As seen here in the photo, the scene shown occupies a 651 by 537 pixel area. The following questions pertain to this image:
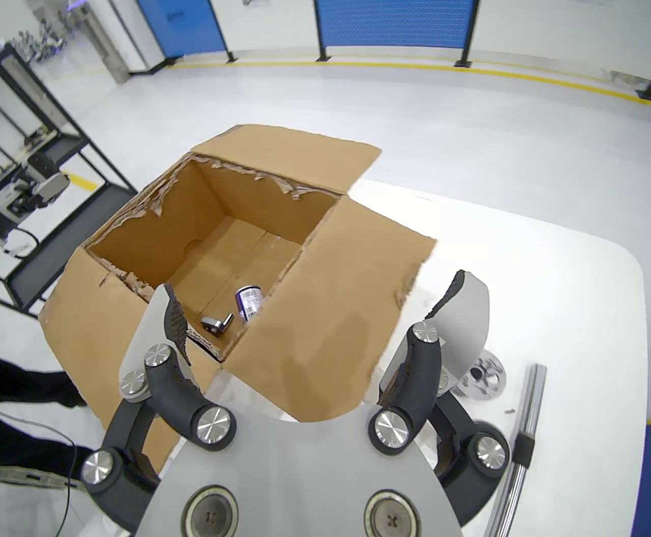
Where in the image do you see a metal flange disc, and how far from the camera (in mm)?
(482, 377), 268 mm

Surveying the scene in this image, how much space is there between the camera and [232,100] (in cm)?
243.8

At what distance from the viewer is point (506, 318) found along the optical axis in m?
0.337

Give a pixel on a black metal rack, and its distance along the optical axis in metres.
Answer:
(68,226), 1.278 metres

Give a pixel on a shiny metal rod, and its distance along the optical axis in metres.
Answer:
[529, 411], 0.272 metres

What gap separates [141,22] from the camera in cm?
308.2

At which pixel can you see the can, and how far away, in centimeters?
(248,303), 36.8 centimeters

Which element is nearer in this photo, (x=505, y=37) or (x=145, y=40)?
(x=505, y=37)

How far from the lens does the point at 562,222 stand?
109.8cm

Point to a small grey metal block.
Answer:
(216, 324)

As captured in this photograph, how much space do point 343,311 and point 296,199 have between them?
0.183 m

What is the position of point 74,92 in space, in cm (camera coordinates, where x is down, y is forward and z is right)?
(-255.9, 326.6, -337.7)

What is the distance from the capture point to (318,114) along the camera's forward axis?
1.997m

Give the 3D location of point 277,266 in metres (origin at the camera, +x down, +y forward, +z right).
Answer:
(-0.002, 0.451, -0.061)

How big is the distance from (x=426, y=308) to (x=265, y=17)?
357.2 cm

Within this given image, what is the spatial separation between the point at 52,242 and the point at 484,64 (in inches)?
132.50

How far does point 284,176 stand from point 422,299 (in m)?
0.277

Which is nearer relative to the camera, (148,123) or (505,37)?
(505,37)

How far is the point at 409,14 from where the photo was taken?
6.280 feet

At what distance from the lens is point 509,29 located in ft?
5.444

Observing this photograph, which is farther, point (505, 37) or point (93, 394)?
point (505, 37)

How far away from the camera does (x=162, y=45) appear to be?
3342mm
